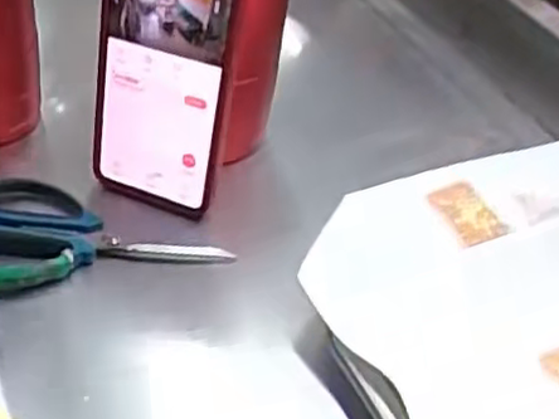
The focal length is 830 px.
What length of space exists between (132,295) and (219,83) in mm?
129

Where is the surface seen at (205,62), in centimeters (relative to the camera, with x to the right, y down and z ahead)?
(-4.2, -8.0, 47.1)

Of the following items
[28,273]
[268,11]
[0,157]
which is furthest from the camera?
[0,157]

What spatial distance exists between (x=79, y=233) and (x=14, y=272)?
49mm

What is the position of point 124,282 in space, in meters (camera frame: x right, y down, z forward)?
(-0.090, 0.042, 0.477)

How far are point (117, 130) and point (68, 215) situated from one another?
61 mm

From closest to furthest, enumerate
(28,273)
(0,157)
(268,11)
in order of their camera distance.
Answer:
(28,273) → (268,11) → (0,157)

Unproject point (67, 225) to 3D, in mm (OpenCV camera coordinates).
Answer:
(-125, 9, 484)

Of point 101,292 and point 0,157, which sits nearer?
point 101,292

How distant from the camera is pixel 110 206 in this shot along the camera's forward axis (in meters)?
0.533

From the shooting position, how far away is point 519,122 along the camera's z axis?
0.657m

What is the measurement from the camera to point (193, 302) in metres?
0.492

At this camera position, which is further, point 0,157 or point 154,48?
point 0,157

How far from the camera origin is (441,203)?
493 millimetres

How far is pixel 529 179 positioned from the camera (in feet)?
1.693

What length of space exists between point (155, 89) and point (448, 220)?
0.180 metres

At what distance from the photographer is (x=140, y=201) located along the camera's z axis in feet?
1.719

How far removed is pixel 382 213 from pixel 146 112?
0.146m

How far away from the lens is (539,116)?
0.654 m

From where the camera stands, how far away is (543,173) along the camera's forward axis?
523 millimetres

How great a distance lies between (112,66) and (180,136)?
59 millimetres

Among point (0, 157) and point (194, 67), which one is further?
point (0, 157)

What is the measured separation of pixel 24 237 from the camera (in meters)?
0.474
